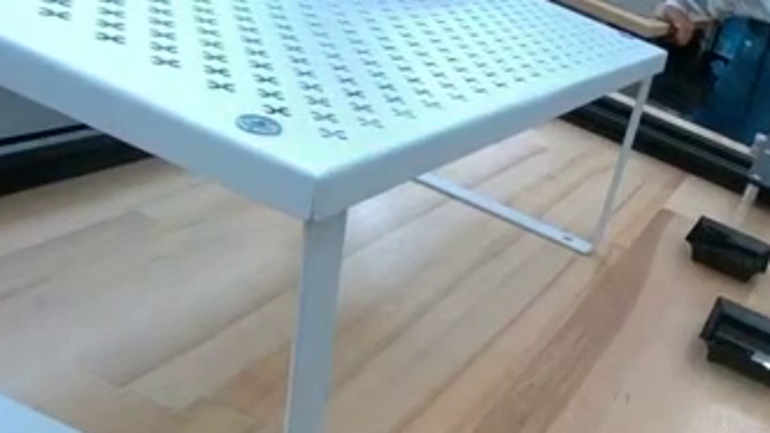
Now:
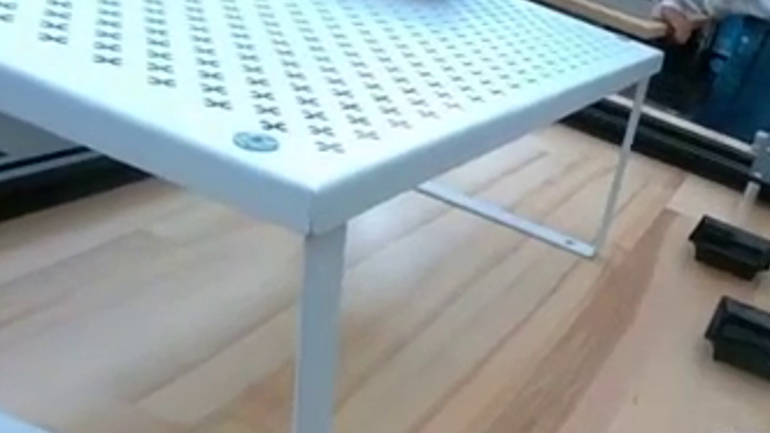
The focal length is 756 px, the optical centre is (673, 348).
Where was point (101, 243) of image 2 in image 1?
[94, 223]
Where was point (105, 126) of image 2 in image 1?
[107, 105]
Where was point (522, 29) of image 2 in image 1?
[527, 22]
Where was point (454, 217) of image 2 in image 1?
[452, 209]
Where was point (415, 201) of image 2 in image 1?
[413, 191]
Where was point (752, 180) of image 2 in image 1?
[751, 182]
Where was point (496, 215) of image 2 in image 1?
[494, 208]
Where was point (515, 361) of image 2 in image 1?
[509, 356]
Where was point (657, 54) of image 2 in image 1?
[661, 53]
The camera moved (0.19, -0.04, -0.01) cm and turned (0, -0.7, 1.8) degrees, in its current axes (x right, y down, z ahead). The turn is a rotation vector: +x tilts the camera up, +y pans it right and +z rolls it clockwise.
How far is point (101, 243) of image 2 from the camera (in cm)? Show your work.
In image 1: (94, 223)
Lens distortion: too large to triangulate
Depth ~ 36.6 cm
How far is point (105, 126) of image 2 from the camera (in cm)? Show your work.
In image 1: (107, 105)
Lens distortion: too large to triangulate
Depth ~ 18.1 cm
